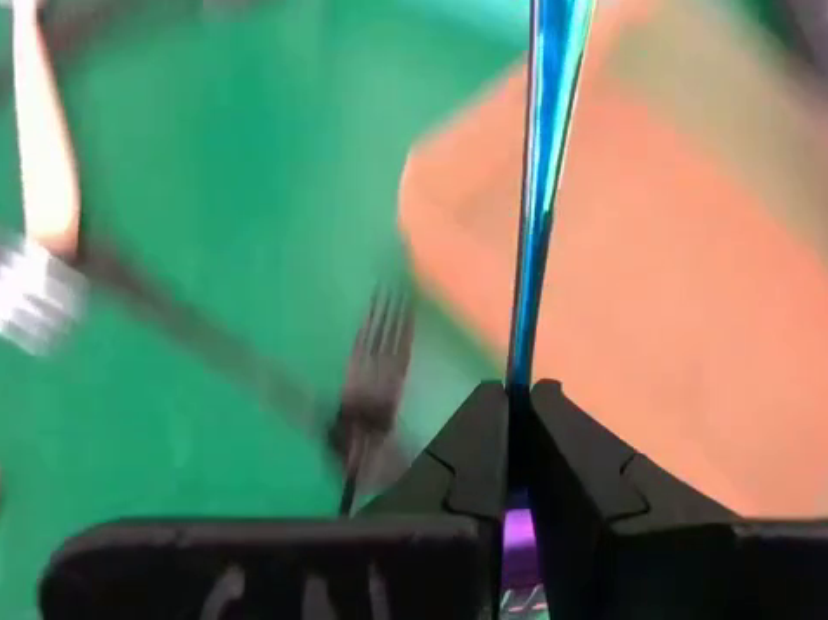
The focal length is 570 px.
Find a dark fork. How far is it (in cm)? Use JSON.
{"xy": [386, 336], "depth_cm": 28.8}
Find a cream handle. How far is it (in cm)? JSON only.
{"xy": [49, 176], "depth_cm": 27.6}
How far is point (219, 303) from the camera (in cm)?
27.8
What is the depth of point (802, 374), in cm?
32.5
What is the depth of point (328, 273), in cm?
29.4
